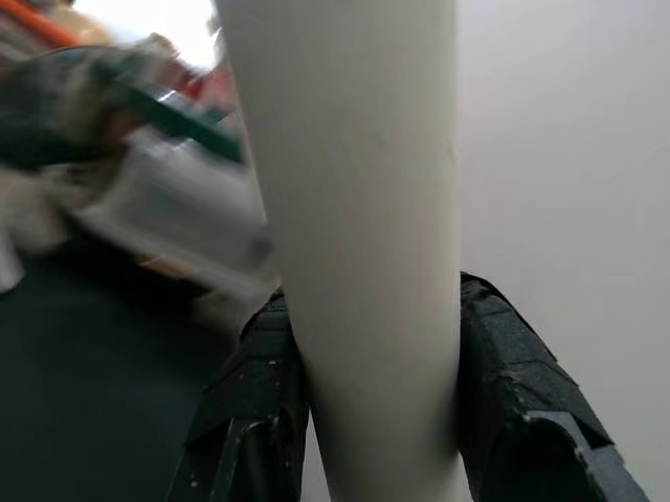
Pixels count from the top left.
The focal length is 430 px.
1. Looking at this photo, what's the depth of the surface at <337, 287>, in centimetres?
About 6.1 cm.
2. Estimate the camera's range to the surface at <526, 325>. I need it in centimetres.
About 7.2 cm.
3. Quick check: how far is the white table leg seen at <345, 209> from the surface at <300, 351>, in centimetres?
About 2.8 cm.
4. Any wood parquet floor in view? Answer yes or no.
No.
